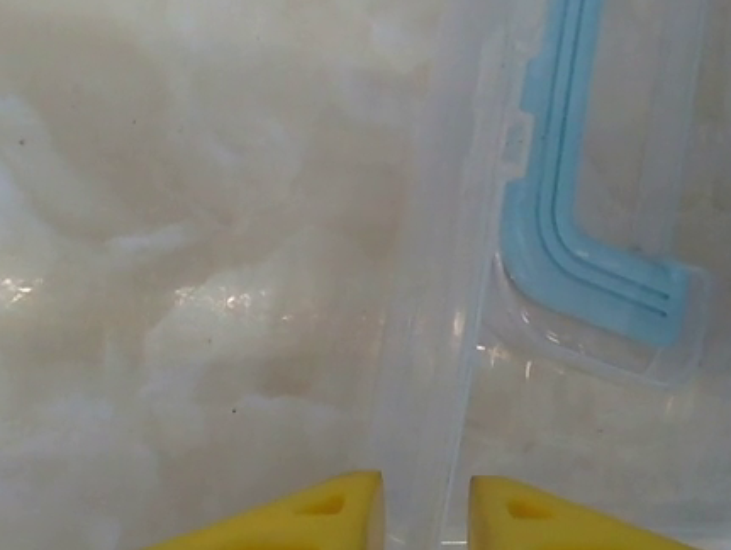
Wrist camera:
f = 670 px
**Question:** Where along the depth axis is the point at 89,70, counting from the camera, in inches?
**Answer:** 4.9 in

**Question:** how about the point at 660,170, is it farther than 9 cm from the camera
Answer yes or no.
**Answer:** yes

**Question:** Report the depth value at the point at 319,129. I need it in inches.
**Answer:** 5.4 in

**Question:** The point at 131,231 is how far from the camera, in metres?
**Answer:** 0.127 m

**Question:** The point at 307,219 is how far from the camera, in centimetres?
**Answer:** 13.8 cm

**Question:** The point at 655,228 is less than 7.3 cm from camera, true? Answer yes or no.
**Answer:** no

